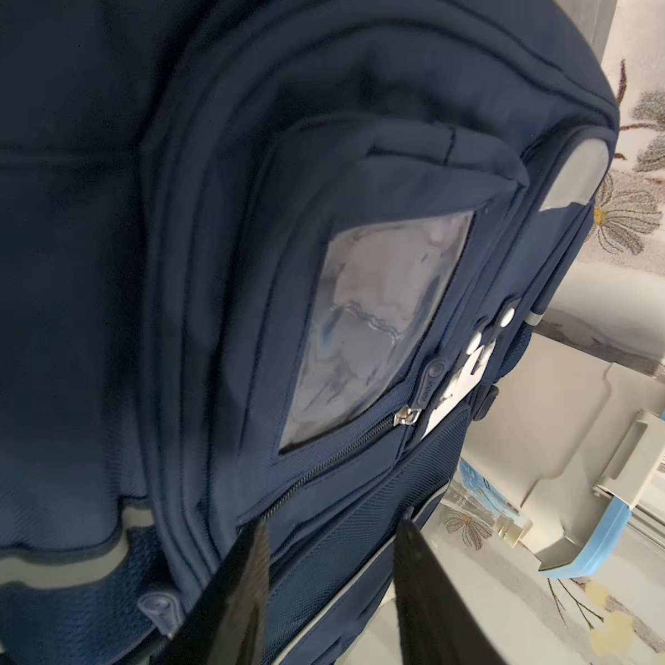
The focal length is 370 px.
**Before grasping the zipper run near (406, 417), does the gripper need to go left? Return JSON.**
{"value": false}

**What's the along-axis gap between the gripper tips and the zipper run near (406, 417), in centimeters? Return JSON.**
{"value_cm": 9.2}

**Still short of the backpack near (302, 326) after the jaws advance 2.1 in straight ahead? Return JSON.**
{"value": false}

